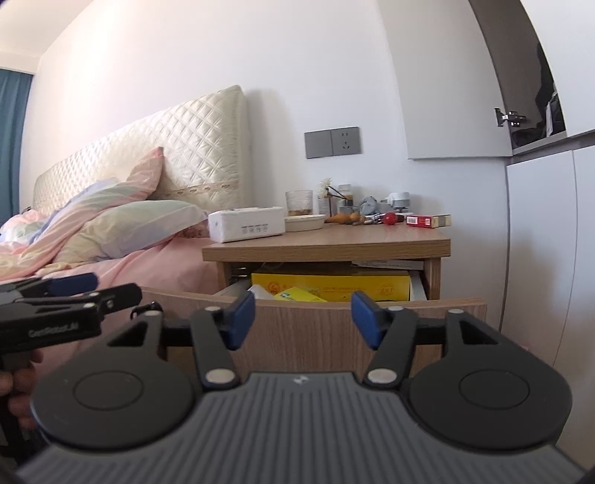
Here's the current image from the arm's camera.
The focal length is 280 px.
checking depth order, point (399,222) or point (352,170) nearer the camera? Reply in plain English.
Point (399,222) is closest.
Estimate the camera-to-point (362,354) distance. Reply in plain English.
About 222 mm from the camera.
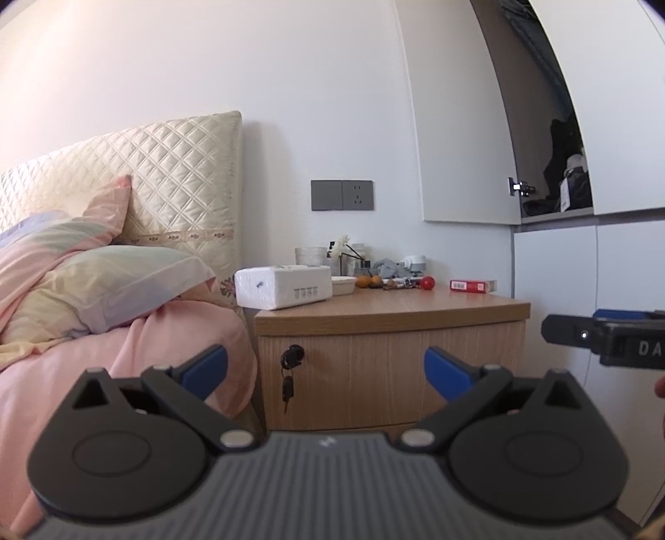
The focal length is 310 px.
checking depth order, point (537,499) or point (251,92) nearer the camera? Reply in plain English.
Point (537,499) is closest.
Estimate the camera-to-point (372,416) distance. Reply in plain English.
About 401 mm from the camera.
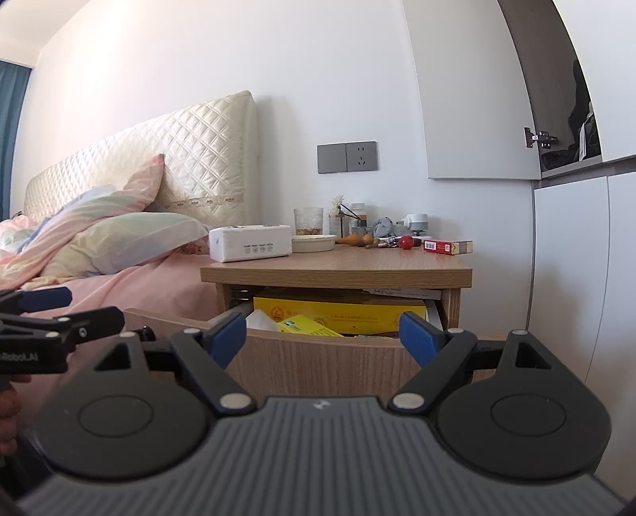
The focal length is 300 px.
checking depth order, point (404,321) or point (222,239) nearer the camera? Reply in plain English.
Point (404,321) is closest.
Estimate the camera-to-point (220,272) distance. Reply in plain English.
About 439 mm from the camera.
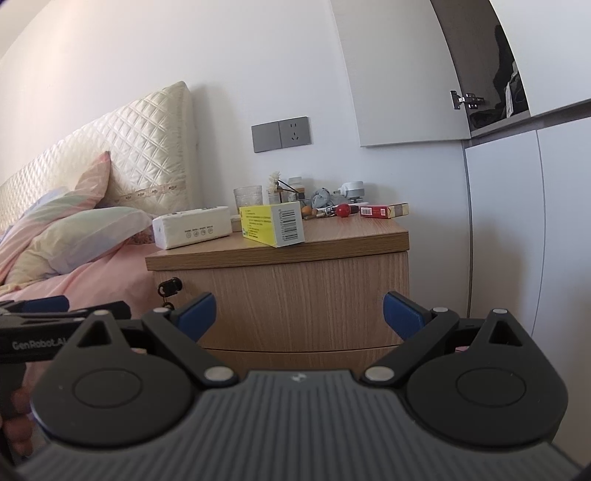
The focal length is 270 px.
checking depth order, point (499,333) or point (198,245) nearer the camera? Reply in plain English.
Point (499,333) is closest.
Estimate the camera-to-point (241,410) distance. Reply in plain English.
About 44 mm from the camera.
